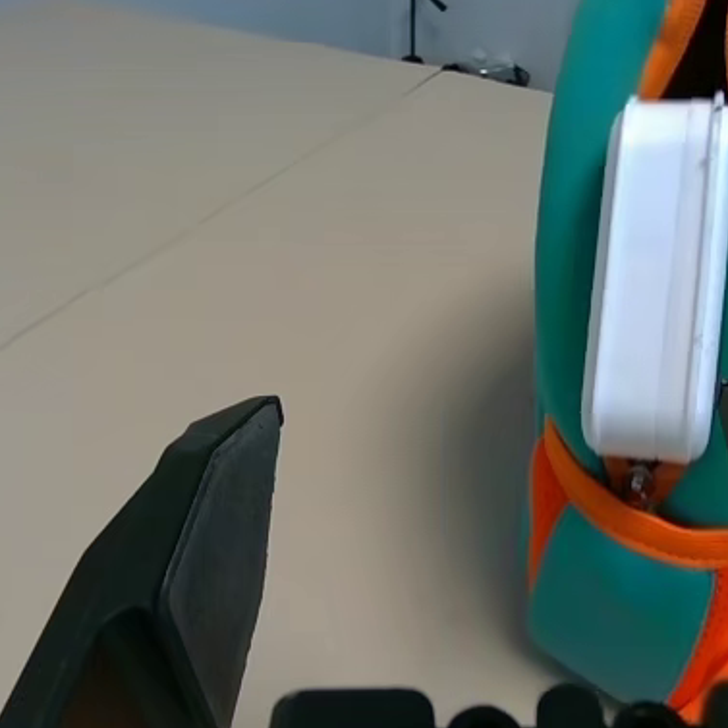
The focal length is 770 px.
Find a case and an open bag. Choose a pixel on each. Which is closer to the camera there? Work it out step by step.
Case: at (659, 277), depth ≈ 17.9 cm
Open bag: at (599, 76), depth ≈ 20.6 cm
Comparison: 17.9 < 20.6
Answer: case
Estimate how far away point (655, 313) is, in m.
0.179
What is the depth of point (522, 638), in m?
0.304
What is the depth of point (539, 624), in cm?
26.4
